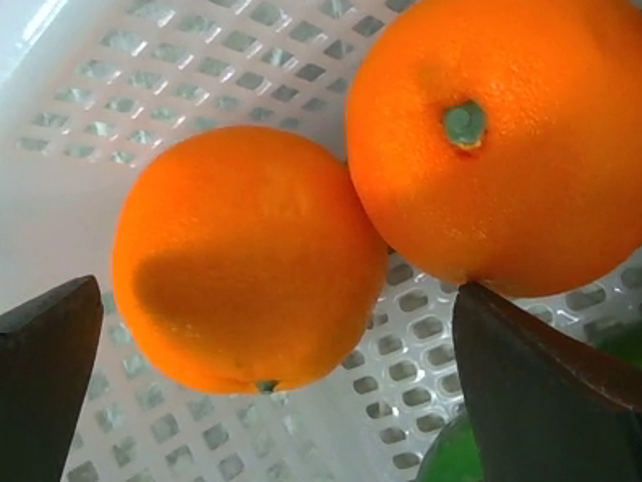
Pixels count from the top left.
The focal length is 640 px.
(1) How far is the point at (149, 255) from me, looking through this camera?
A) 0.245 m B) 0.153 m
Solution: B
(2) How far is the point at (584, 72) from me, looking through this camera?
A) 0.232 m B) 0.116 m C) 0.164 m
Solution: B
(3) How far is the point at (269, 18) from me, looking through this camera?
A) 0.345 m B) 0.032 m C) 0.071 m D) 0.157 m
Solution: D
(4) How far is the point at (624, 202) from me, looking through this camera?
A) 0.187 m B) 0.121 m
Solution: B
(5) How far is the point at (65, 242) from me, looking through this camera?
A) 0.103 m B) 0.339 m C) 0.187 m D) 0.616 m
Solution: C
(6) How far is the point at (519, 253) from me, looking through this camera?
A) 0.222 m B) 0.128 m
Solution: B
